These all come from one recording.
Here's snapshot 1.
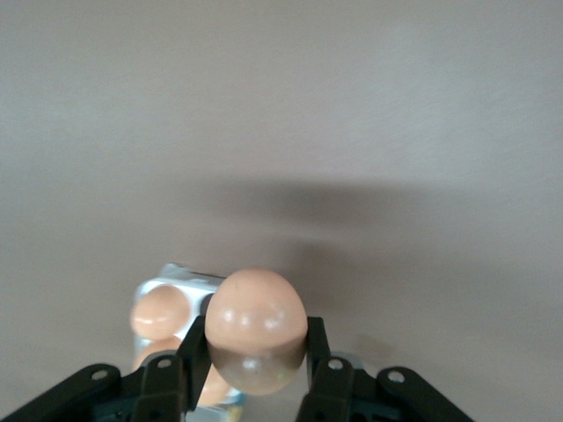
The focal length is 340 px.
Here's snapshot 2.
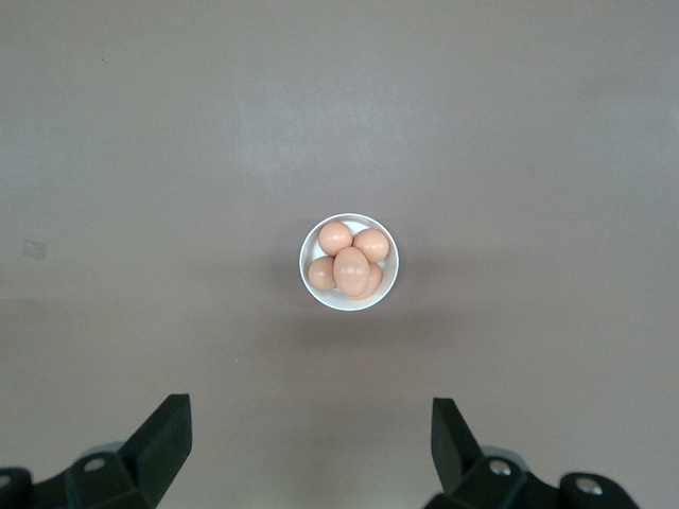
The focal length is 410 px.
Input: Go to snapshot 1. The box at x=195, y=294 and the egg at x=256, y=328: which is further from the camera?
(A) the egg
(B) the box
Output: (B)
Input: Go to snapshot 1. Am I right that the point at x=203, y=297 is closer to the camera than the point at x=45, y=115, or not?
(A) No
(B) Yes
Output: (B)
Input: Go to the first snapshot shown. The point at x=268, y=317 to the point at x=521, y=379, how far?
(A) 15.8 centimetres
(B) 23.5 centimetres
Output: (B)
